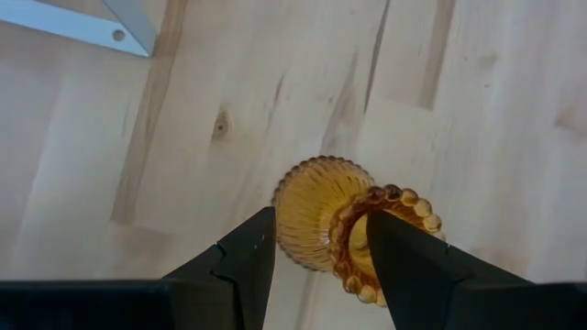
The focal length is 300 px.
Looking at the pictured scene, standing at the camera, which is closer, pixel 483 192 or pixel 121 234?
pixel 121 234

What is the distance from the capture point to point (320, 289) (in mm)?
179

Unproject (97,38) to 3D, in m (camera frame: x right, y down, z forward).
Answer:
(-0.115, -0.075, 0.171)

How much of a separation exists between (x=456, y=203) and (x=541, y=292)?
6.58 inches

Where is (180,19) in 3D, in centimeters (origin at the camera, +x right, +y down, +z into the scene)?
(-7.0, -8.9, 17.7)

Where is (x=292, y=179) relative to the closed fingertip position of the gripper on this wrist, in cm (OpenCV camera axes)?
(-1.2, -1.2, 6.1)

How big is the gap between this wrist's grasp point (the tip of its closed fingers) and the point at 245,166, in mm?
82

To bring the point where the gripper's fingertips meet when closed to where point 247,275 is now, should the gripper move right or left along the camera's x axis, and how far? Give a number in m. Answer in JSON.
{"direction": "left", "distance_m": 0.021}

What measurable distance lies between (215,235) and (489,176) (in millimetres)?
180

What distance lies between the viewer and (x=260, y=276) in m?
0.080

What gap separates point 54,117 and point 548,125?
0.312 metres

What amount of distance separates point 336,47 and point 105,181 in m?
0.159

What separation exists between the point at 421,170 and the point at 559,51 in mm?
132

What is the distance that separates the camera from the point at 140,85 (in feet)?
0.569

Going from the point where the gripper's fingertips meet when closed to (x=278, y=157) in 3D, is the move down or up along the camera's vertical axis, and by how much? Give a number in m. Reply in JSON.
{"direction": "up", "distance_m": 0.025}

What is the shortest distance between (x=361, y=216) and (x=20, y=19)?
0.704ft

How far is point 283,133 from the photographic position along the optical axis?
0.594 feet

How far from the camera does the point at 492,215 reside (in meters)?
0.194

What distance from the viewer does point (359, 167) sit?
183 millimetres

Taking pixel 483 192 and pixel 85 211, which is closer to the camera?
pixel 85 211

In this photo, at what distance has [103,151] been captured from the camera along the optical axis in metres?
0.169

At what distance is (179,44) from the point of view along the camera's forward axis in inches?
6.96

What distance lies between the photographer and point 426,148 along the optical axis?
7.51 inches

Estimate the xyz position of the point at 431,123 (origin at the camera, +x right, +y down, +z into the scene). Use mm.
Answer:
(88, -29, 192)
